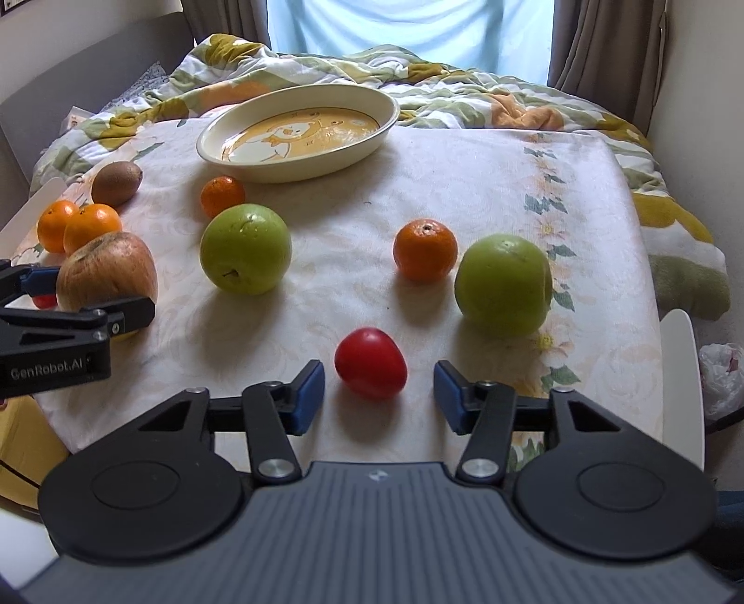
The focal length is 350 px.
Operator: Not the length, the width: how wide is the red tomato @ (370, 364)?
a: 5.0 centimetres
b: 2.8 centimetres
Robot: b
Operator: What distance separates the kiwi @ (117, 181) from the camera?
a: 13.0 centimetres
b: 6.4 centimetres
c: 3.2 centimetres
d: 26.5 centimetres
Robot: d
